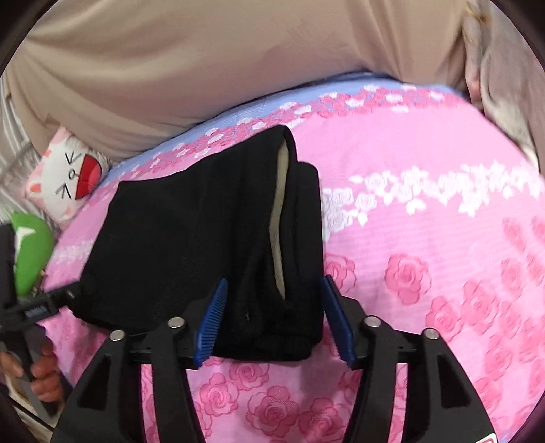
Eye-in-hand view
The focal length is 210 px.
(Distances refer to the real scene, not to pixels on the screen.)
Query: What's the length of the vector from the spot at pixel [410, 233] to the spot at pixel [281, 97]?
Result: about 0.438 m
Query: Distance from the spot at pixel [426, 318] to the spot at pixel [337, 362]?
Result: about 0.063 m
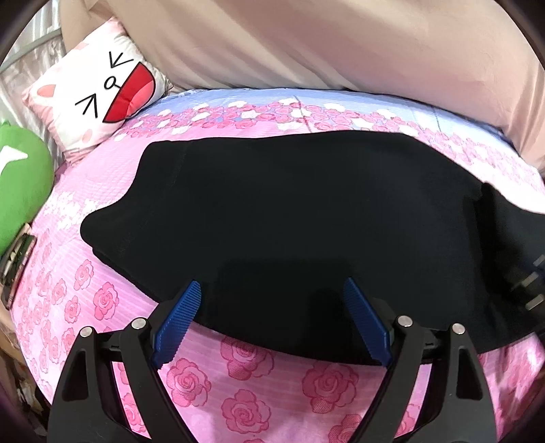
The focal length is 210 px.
Query: What's the length of the vector from the spot at pixel [127, 118] to the spot at pixel [161, 62]?
Result: about 0.190 m
Query: Distance from the spot at pixel [318, 71] to the spot at pixel [345, 388]?
Result: about 0.484 m
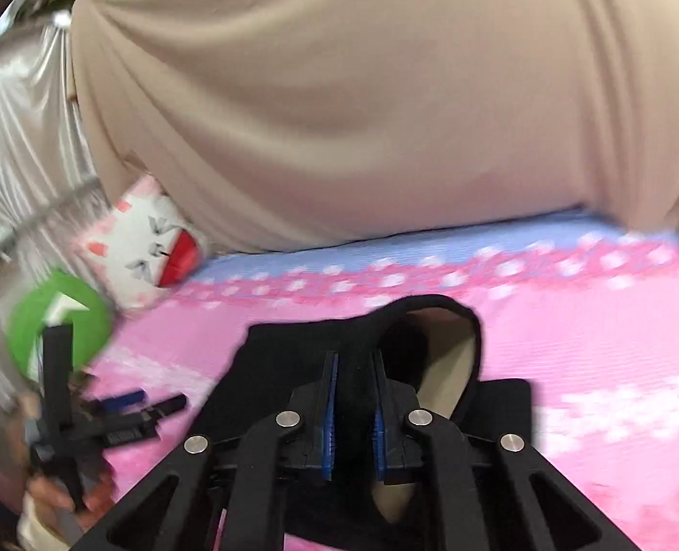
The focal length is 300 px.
Query: What's the length of the vector from the spot at pixel [352, 285] to the spot at pixel [205, 59]?
Result: about 0.506 m
Query: Distance from the spot at pixel [195, 273] to the spot at pixel [188, 370]?
Result: about 0.494 m
